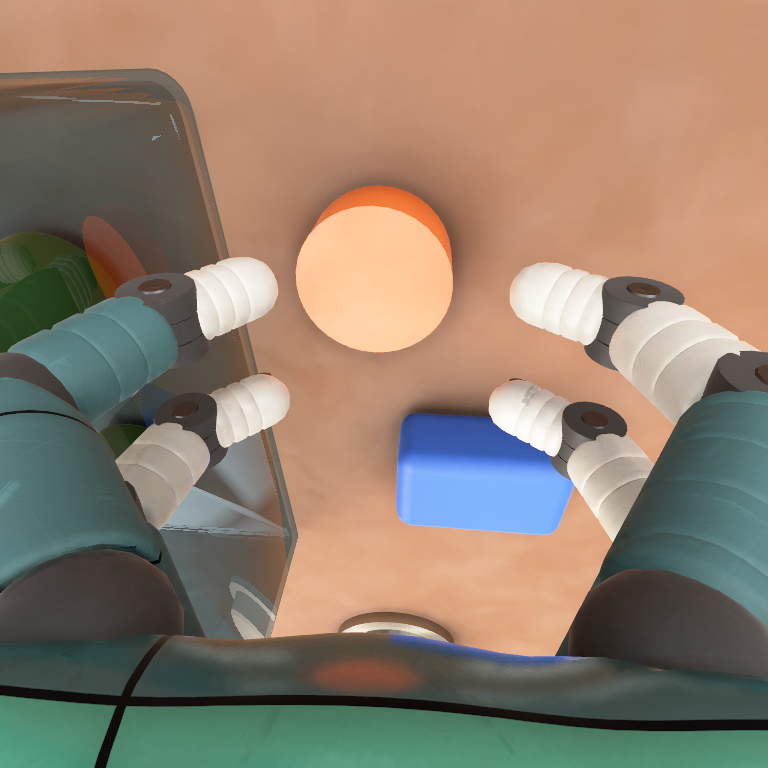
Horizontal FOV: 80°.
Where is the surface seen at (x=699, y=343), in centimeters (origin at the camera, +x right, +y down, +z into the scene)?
(5.6, -0.7, 8.0)

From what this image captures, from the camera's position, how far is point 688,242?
0.542 ft

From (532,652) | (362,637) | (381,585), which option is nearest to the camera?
(362,637)

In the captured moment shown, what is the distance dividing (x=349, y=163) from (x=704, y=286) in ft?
0.467

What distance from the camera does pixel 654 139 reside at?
147mm

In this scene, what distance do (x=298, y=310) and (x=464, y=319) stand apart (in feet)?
0.236

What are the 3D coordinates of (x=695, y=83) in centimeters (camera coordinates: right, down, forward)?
(9.4, -9.1, 13.7)

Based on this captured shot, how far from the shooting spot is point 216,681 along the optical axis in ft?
0.109

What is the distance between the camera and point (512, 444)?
204 millimetres

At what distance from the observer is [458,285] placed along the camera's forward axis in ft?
0.603

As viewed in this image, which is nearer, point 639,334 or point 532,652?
point 639,334

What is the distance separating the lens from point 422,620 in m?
0.357

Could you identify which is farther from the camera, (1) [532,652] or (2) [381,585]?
(1) [532,652]

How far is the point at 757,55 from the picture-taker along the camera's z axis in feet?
0.431

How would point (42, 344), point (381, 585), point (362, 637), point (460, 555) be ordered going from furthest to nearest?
point (381, 585) > point (460, 555) > point (42, 344) > point (362, 637)

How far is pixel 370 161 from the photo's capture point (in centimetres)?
15.8

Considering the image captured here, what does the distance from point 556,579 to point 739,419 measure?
28.6cm

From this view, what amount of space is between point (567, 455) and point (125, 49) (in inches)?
7.23

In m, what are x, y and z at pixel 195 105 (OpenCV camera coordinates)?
(-0.064, -0.094, 0.153)

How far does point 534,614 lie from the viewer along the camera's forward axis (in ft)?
1.115

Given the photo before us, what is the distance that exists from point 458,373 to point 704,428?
14.8 centimetres

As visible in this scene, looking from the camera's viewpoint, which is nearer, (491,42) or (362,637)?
(362,637)

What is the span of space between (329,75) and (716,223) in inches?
5.59
